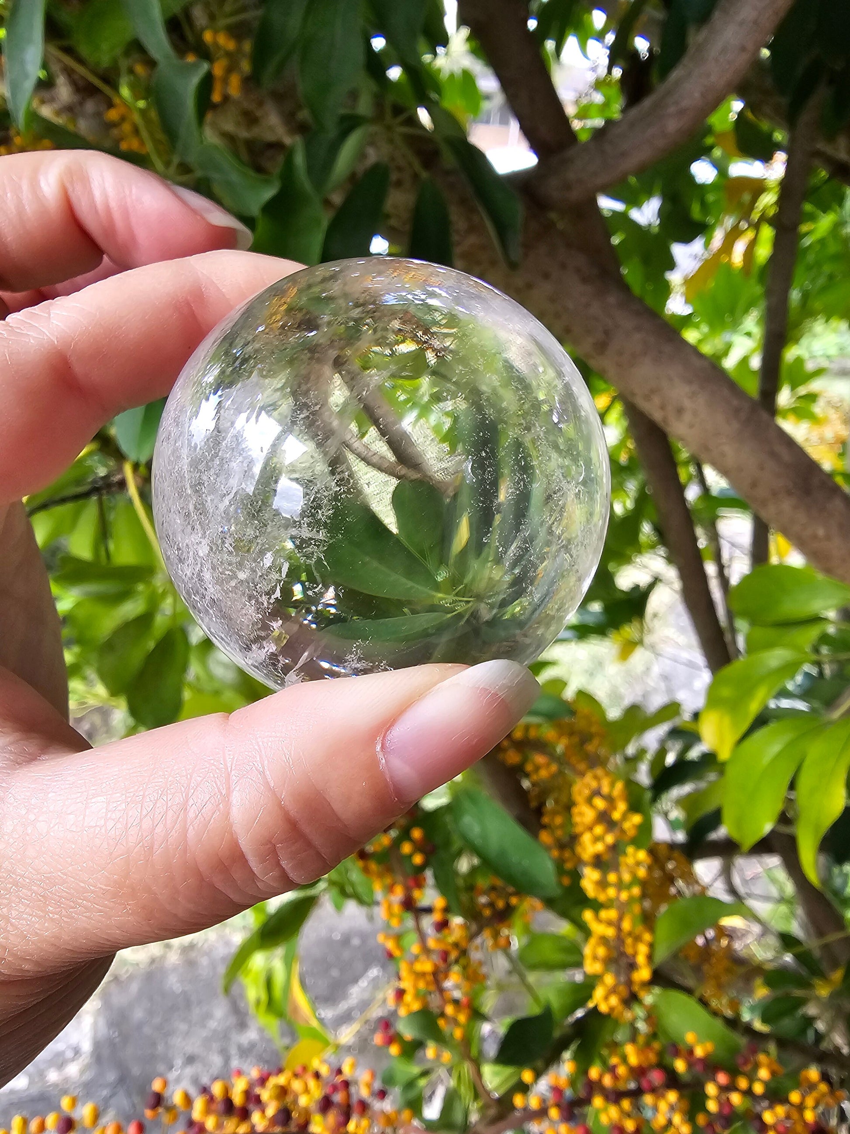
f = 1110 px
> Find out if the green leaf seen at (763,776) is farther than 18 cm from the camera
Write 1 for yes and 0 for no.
1
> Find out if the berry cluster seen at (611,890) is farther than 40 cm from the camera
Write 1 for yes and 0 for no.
0
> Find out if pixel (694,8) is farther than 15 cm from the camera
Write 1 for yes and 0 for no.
1
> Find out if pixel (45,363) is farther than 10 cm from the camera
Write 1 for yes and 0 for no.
1
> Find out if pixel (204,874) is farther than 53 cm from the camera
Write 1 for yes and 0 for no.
0
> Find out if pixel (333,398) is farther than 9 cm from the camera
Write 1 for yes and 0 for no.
1
